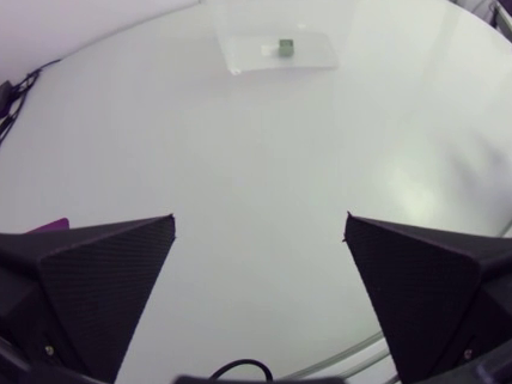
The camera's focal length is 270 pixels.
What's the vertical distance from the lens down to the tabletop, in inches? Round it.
The camera is at 14 inches.
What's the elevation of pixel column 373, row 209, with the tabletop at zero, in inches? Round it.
Its height is 0 inches.
